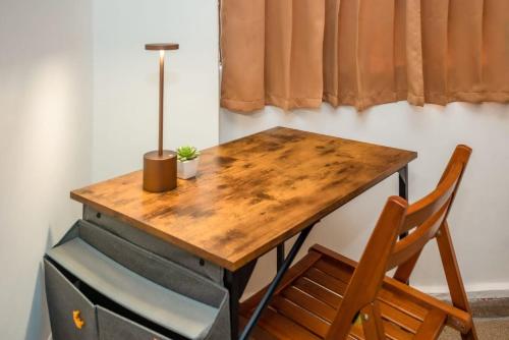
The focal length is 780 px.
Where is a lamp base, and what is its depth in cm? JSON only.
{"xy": [160, 171], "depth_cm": 186.7}
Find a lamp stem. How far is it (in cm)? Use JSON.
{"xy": [161, 102], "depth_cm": 187.8}
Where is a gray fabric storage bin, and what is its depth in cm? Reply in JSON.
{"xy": [155, 244], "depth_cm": 176.4}
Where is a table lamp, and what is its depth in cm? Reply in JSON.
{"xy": [160, 157], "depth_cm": 188.4}
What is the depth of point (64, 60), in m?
2.119
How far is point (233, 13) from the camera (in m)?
2.455
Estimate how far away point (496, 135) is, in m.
2.717
